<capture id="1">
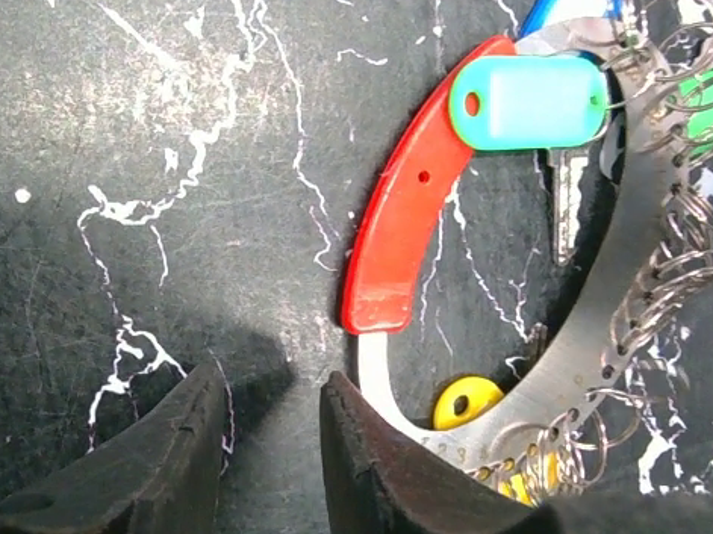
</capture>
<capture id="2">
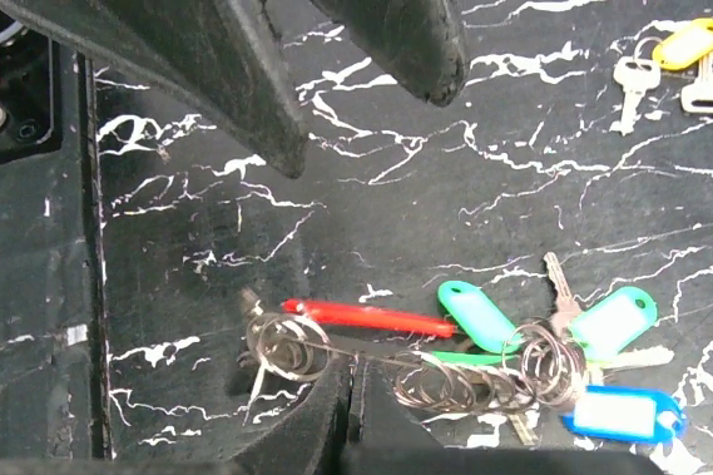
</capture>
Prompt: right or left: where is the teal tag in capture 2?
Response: right

